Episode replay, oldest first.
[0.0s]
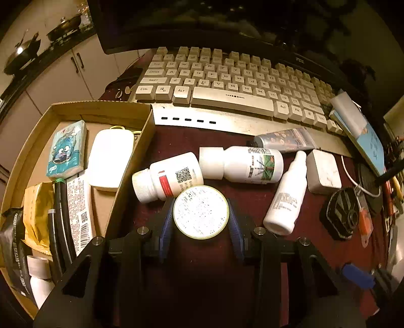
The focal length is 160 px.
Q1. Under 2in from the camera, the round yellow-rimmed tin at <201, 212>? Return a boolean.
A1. false

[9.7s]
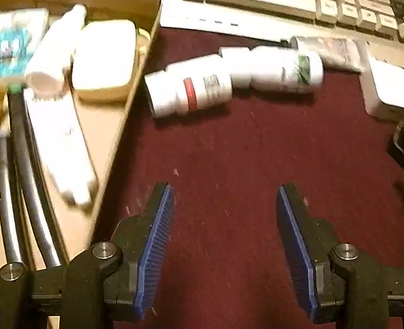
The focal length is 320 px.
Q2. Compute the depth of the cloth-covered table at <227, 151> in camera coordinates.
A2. around 8.7in

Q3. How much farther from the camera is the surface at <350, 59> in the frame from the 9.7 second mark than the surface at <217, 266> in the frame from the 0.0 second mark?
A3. 5.7in

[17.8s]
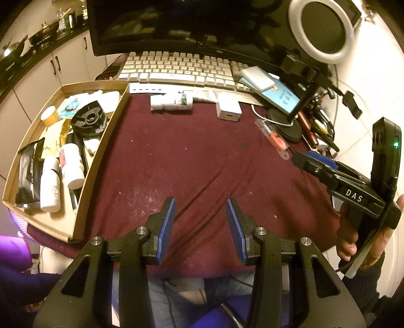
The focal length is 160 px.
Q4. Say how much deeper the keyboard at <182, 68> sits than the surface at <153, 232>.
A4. around 9.7in

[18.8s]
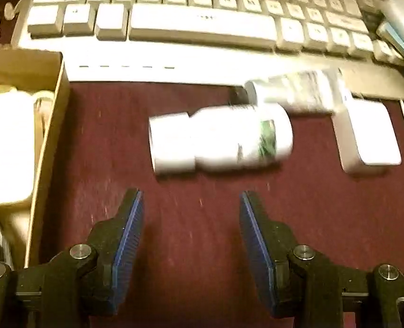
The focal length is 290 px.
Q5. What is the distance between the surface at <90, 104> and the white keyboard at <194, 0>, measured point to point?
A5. around 4.0in

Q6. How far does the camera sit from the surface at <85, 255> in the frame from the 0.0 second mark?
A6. around 2.1in

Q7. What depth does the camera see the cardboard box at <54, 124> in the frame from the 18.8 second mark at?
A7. around 5.5in

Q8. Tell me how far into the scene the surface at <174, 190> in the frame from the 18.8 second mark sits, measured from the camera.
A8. around 6.6in

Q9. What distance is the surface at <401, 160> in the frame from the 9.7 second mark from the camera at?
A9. around 9.0in

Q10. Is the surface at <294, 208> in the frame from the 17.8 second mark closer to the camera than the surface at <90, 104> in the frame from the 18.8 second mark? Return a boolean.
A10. false

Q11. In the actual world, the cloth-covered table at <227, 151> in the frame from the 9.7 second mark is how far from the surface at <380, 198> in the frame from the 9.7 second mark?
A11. around 4.9in

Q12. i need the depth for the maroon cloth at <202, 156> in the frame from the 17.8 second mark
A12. around 9.8in

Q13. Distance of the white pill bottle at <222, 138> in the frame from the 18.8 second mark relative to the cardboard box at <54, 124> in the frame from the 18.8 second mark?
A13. around 3.5in

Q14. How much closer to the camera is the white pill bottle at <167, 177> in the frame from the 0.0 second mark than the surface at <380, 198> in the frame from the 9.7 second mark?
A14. 4.0in

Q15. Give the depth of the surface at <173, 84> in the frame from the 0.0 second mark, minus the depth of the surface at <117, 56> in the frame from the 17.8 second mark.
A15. -39.2in

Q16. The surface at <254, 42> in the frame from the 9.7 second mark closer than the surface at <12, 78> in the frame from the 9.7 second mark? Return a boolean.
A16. false

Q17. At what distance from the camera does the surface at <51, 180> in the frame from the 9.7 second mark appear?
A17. around 7.5in

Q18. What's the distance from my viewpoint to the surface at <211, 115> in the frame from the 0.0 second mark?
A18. around 7.2in

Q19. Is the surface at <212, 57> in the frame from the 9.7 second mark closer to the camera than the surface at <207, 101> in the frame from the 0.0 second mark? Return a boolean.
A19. false

